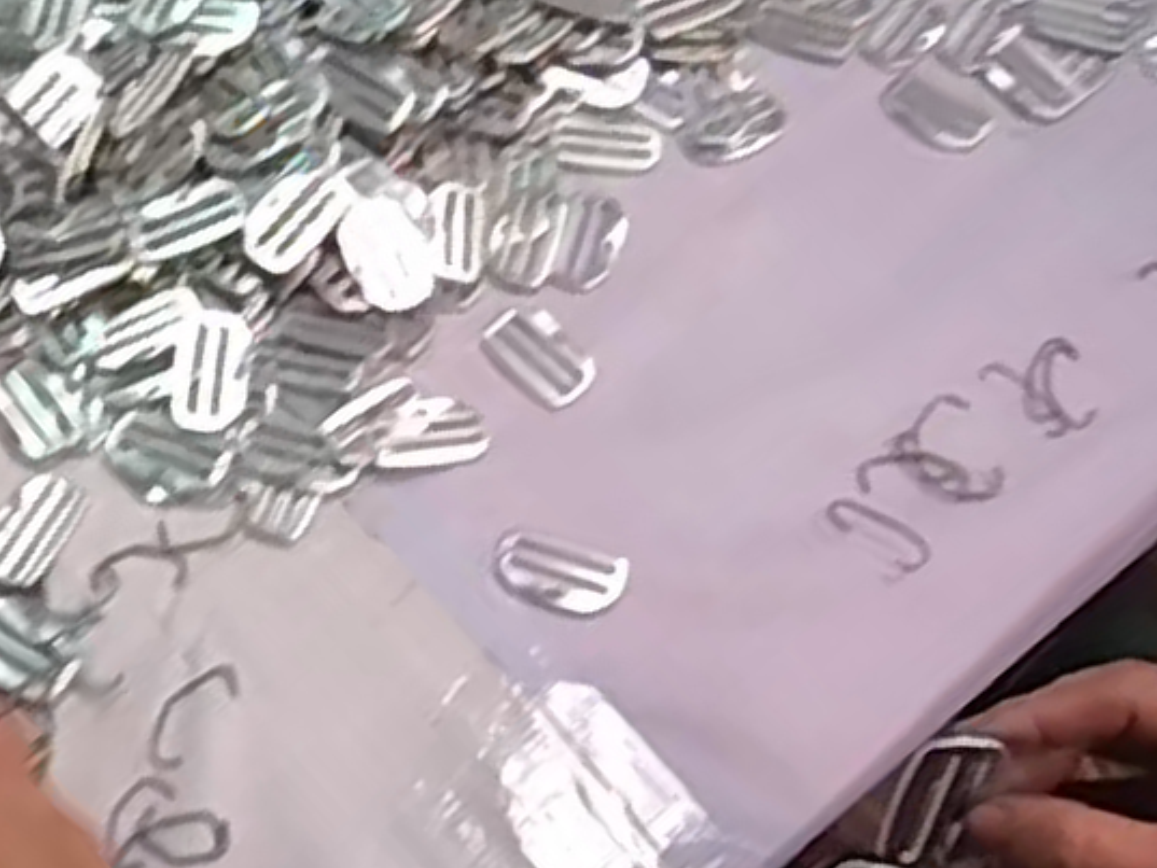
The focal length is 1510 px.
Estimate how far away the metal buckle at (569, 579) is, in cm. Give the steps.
Edges: (492, 558), (622, 595)
True size ≈ 5.0 cm
Apparent size = √((622 − 492)² + (595 − 558)²) = 135 px
Distance from the camera = focal length × true size / apparent size = 1510 × 5.0 / 135 = 55.9 cm
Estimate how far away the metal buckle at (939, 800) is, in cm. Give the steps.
Edges: (968, 733), (898, 864)
True size ≈ 3.7 cm
Apparent size = √((968 − 898)² + (864 − 733)²) = 149 px
Distance from the camera = focal length × true size / apparent size = 1510 × 3.7 / 149 = 37.5 cm
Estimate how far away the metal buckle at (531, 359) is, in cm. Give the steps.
Edges: (498, 315), (577, 399)
True size ≈ 4.6 cm
Apparent size = √((577 − 498)² + (399 − 315)²) = 115 px
Distance from the camera = focal length × true size / apparent size = 1510 × 4.6 / 115 = 60.4 cm
